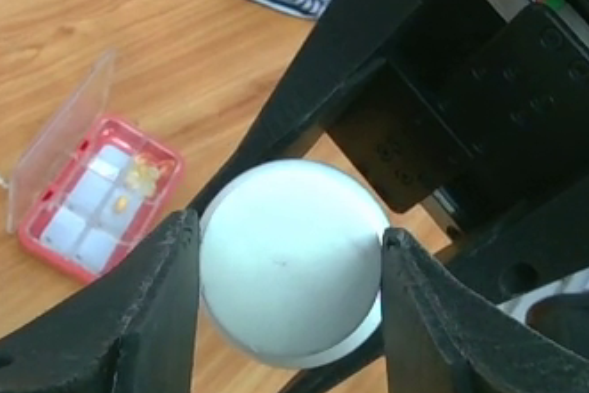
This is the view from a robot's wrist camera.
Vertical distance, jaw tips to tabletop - 0.277 m
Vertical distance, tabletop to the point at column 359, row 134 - 0.243 m
